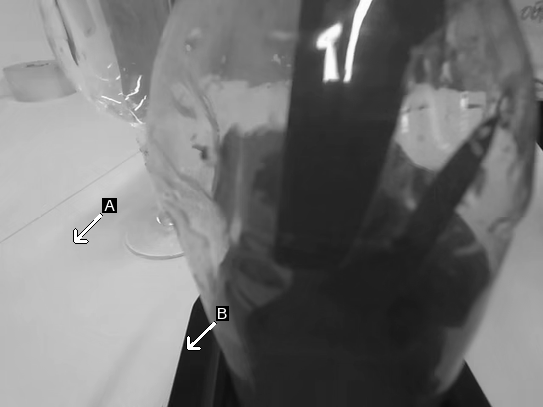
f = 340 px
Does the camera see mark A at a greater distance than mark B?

Yes

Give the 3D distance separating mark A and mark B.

My estimate is 22.1 cm.

